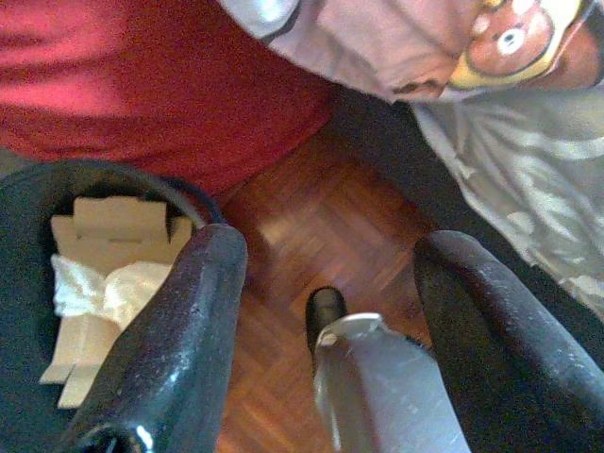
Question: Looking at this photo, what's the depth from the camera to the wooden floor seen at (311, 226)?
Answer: Close to 26in.

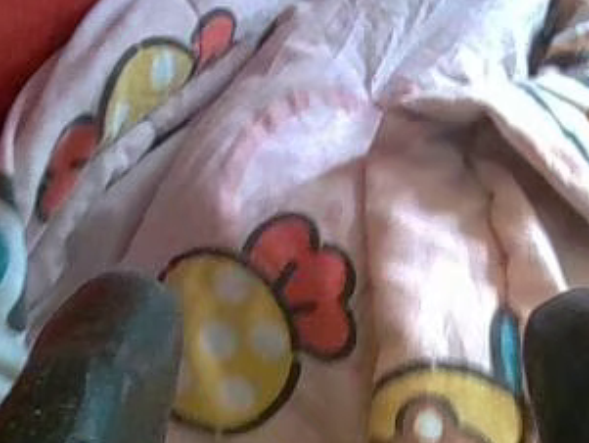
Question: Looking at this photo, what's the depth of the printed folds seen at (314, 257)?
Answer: Close to 12in.

